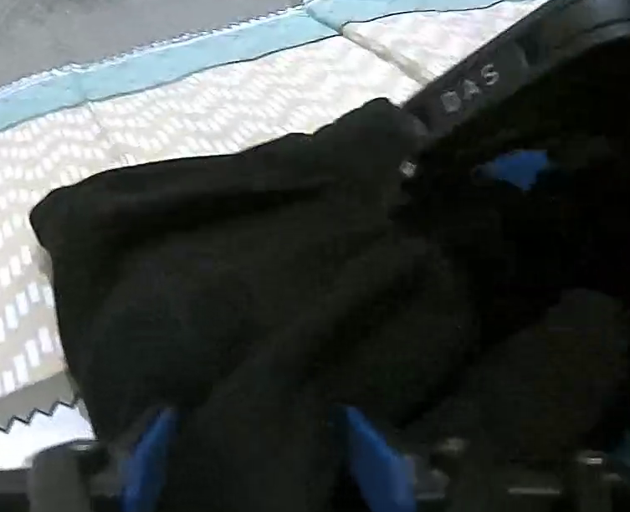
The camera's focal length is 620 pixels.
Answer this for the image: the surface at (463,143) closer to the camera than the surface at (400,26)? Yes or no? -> yes
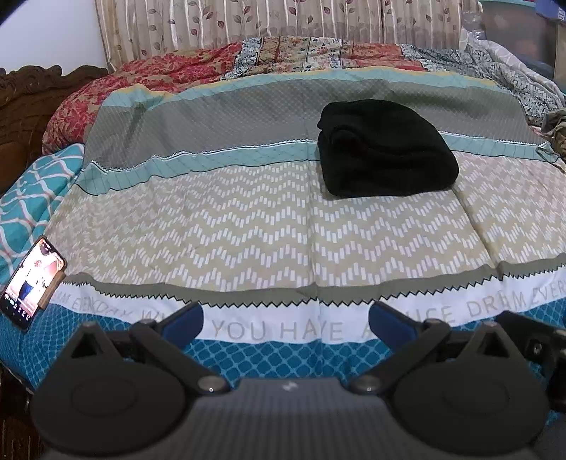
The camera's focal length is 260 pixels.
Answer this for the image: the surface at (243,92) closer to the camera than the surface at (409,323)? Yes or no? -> no
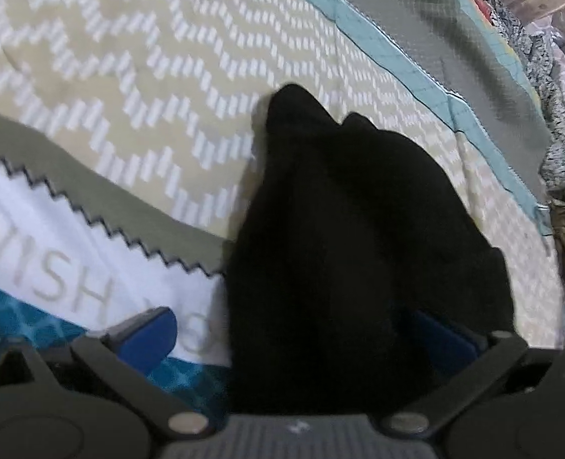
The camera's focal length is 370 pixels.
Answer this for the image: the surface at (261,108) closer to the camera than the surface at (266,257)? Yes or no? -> no
